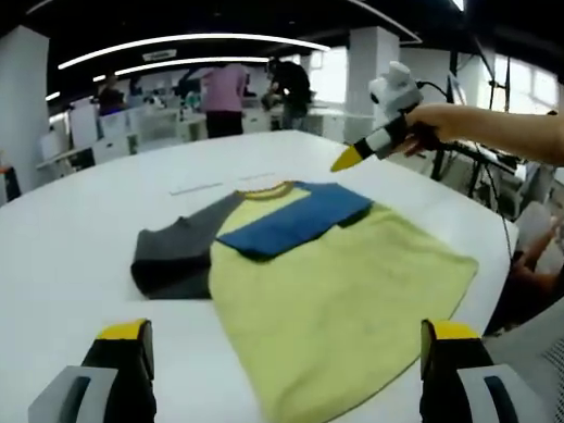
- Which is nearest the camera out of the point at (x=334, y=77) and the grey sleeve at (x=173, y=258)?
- the grey sleeve at (x=173, y=258)
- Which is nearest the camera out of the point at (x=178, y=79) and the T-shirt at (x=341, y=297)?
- the T-shirt at (x=341, y=297)
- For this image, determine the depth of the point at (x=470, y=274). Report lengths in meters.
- 0.264 meters
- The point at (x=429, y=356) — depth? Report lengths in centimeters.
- 6.4 centimeters
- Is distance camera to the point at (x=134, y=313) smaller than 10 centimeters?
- no
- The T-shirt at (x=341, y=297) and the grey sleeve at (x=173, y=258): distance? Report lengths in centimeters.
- 22.5 centimeters
